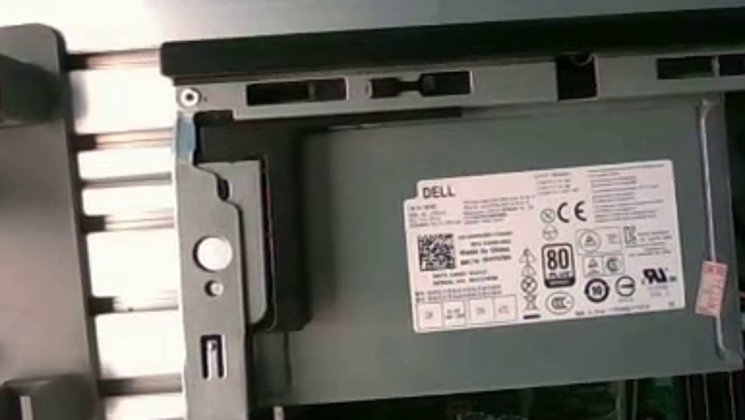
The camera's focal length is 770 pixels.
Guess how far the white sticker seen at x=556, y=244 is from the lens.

~21.6 cm

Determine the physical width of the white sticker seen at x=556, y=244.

~4.3 cm

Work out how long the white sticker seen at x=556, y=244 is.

~7.6 cm

